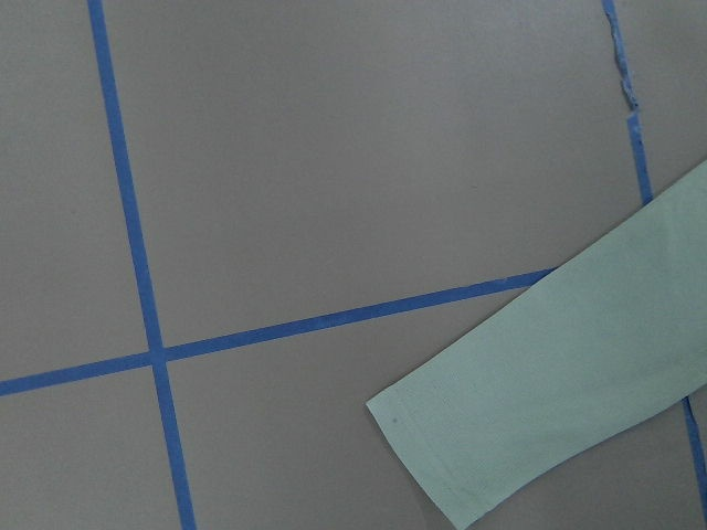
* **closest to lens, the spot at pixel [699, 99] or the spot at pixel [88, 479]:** the spot at pixel [88, 479]
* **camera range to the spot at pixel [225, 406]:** 37.3 centimetres
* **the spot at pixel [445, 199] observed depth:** 39.9 centimetres
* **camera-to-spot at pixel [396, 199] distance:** 39.4 centimetres
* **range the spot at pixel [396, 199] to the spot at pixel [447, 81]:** 10.3 centimetres
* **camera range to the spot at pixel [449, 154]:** 40.0 centimetres
